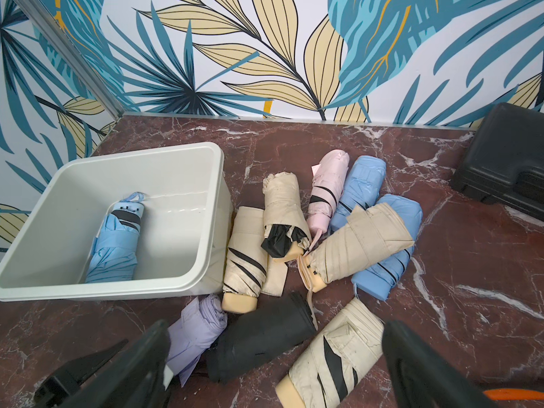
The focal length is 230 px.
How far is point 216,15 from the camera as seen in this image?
1.538ft

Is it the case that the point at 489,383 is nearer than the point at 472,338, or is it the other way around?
the point at 489,383

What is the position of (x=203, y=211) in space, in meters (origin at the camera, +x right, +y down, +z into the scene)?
(-0.140, 0.014, 0.474)

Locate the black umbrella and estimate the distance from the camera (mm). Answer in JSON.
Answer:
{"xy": [260, 338], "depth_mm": 312}

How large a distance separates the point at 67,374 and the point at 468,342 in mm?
465

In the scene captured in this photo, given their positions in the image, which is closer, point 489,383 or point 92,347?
point 489,383

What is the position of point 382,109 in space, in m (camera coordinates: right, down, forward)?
(0.262, -0.209, 0.532)

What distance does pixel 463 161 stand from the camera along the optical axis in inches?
15.05

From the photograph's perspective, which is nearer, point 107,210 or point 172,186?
point 172,186

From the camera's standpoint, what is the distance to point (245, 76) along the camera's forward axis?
0.559 meters

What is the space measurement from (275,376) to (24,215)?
2.328ft

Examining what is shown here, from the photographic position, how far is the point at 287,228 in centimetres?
37.0

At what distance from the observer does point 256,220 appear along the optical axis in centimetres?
40.4

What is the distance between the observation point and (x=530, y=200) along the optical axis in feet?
1.126

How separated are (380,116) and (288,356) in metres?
0.515

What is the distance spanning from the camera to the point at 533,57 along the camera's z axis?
0.386 metres

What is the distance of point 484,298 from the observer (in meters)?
0.328

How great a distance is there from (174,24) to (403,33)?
474mm
